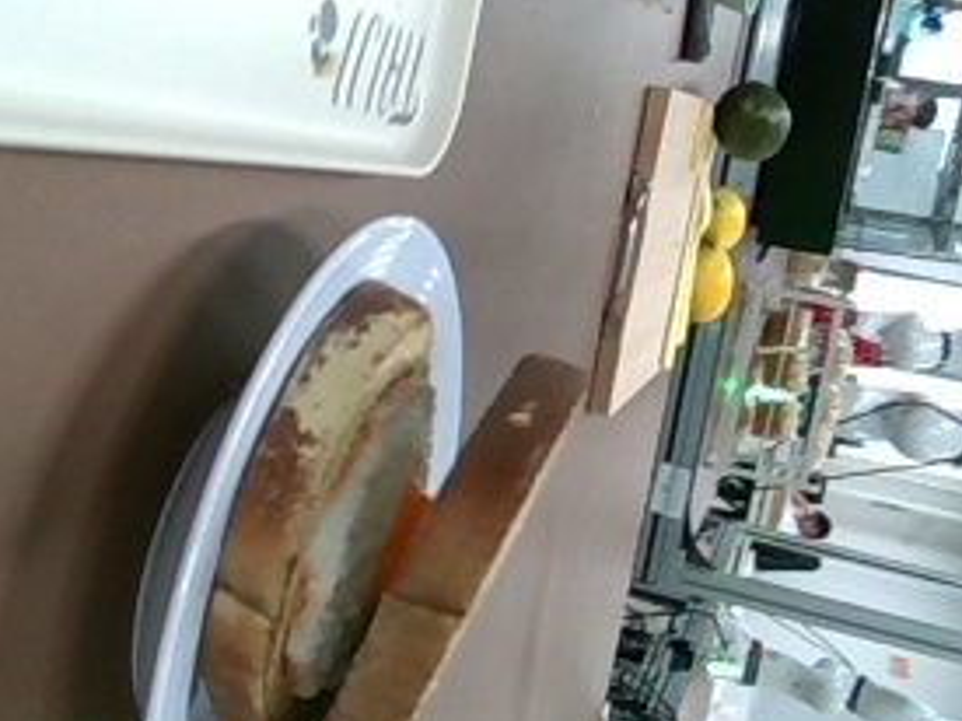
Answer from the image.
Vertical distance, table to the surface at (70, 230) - 0 cm.
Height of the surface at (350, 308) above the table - 4 cm.
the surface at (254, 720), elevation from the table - 3 cm.
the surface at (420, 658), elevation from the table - 8 cm.
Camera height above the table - 15 cm.
